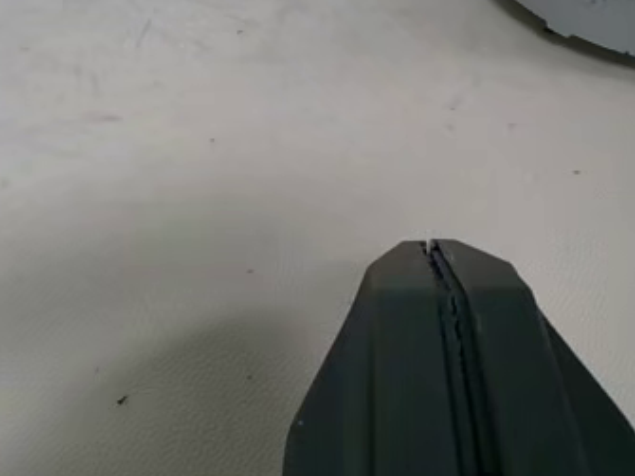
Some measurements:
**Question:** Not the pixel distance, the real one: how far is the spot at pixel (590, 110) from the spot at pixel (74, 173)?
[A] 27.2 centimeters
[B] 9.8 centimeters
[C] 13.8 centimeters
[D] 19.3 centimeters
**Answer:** B

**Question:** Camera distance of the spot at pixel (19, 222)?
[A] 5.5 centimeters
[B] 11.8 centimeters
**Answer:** B

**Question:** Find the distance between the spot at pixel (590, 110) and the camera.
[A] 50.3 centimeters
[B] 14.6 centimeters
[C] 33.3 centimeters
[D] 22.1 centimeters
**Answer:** B

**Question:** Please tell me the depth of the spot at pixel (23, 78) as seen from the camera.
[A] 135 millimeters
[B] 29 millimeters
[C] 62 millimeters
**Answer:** A

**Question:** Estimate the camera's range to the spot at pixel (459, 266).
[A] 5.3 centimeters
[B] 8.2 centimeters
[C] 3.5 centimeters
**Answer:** B

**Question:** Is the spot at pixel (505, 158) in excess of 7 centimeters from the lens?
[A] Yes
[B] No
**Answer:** A

